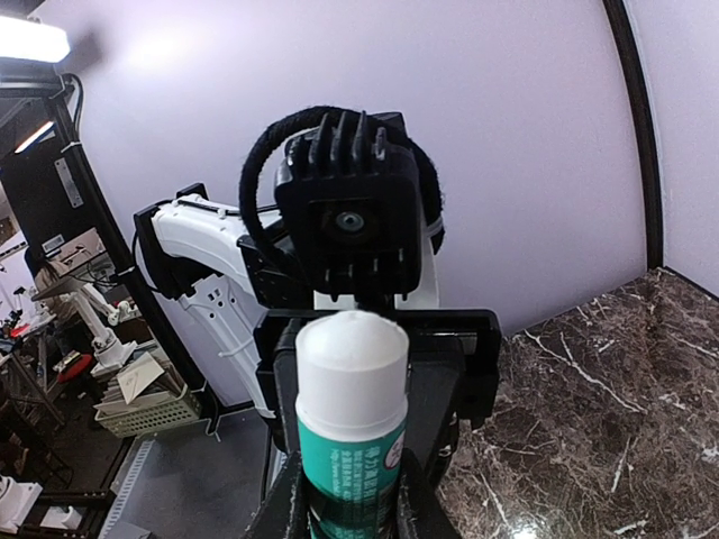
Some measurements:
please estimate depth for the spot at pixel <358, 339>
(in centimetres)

about 6.6 centimeters

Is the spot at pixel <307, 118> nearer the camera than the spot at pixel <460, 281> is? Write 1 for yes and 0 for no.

1

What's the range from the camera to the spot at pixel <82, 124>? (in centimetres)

about 53.8 centimeters

